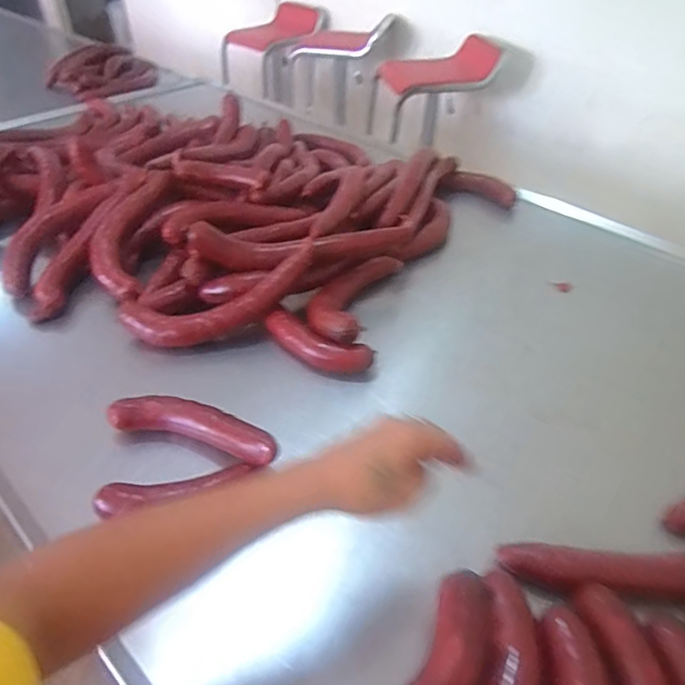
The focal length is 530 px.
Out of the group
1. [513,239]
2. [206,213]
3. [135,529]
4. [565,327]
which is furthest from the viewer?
[513,239]

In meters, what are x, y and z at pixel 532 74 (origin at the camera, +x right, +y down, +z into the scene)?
(0.858, -1.208, 2.376)

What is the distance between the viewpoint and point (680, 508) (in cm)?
56.8

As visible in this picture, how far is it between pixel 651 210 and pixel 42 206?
2377 millimetres

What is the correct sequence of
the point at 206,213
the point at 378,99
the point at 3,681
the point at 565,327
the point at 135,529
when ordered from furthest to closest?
1. the point at 378,99
2. the point at 206,213
3. the point at 565,327
4. the point at 135,529
5. the point at 3,681

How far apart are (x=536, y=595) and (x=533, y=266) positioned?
631 millimetres

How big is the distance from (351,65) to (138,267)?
2.09 metres

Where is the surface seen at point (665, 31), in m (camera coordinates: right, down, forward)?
(1.249, -1.203, 2.037)

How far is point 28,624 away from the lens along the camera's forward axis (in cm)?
28.6

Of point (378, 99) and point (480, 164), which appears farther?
point (480, 164)

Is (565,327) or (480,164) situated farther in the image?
(480,164)

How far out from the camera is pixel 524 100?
247.8cm

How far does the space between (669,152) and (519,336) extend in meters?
1.92

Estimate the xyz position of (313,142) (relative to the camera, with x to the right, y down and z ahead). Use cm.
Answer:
(-7.5, -51.0, 134.0)

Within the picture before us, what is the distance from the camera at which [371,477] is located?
36.9 centimetres

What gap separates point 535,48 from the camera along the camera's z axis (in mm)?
2476

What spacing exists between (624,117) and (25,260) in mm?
2373

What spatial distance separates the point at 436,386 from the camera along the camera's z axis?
72.2 cm

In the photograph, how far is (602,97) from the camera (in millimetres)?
2296

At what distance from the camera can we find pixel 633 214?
239.4 cm

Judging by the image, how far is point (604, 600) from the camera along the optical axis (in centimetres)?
46.5

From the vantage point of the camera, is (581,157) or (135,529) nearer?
(135,529)

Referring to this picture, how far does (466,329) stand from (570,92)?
2.09 meters
